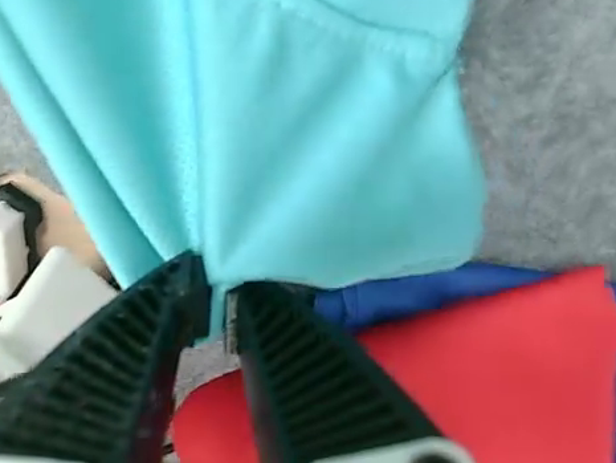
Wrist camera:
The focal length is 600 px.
depth of the spot at pixel (600, 161) ... 7.6 inches.
farther from camera (the spot at pixel (107, 425) vs the spot at pixel (494, 226)) ... The spot at pixel (494, 226).
the spot at pixel (39, 174) z-depth ... 7.9 inches.
the spot at pixel (107, 425) distance from the spot at pixel (557, 410) ... 6.4 inches.
the spot at pixel (557, 410) range from camera ... 8.1 inches.
the spot at pixel (9, 267) distance from lens ... 8.2 inches.
